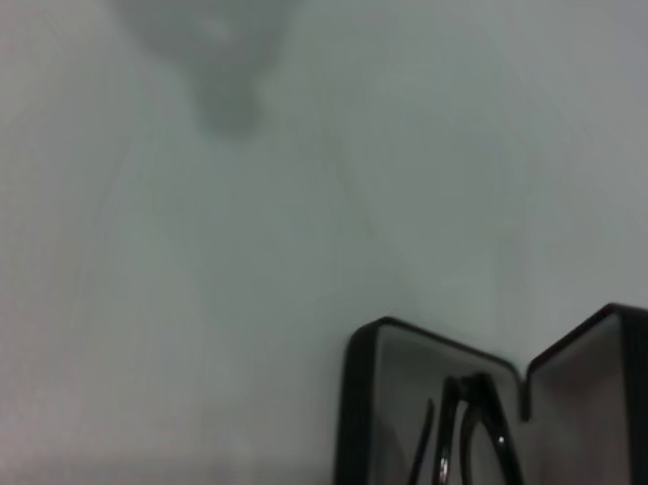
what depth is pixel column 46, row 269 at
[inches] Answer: about 8.2 inches
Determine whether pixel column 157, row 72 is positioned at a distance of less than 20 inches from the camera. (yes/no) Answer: yes
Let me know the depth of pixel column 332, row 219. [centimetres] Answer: about 27.1 centimetres
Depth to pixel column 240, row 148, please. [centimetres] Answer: about 25.6 centimetres
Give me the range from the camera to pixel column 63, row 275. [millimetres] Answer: about 211 millimetres
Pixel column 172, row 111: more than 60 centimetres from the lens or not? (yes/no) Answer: no
